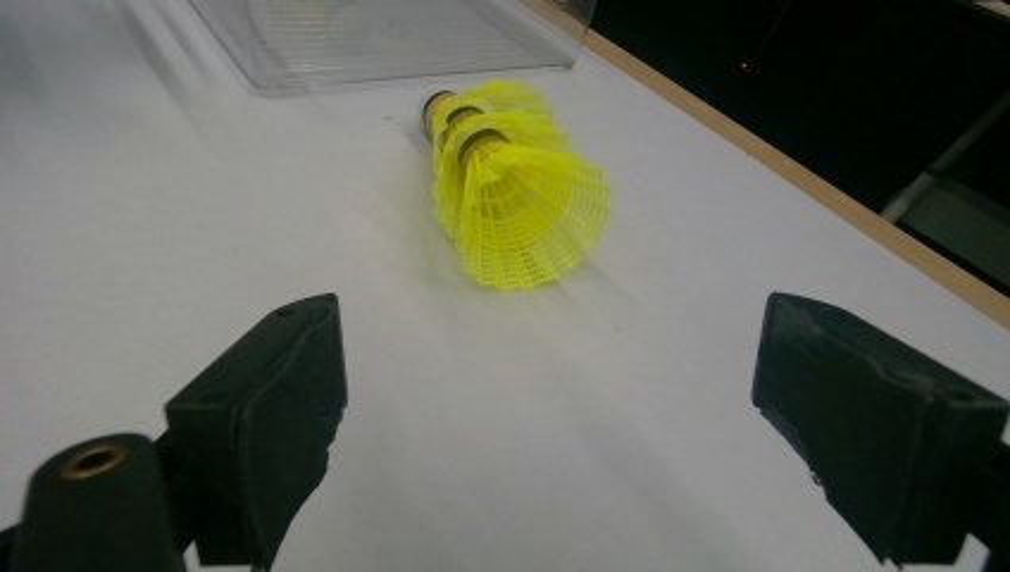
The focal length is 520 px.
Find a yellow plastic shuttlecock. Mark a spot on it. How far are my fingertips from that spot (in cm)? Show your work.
Where the fingertips would meet: at (545, 316), depth: about 11.2 cm
Yellow plastic shuttlecock: at (520, 191), depth: about 22.8 cm
Ahead = object depth - fingertip depth = 22.8 - 11.2 = 11.6 cm
Right of the fingertips: about -0.2 cm
Down from the fingertips: about -4.8 cm
Straight-line distance = sqrt(ahead^2 + right^2 + down^2) = sqrt(11.6^2 + (-0.2)^2 + (-4.8)^2) = 12.6 cm
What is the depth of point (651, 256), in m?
0.270
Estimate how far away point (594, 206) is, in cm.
22.0
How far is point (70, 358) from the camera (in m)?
0.157
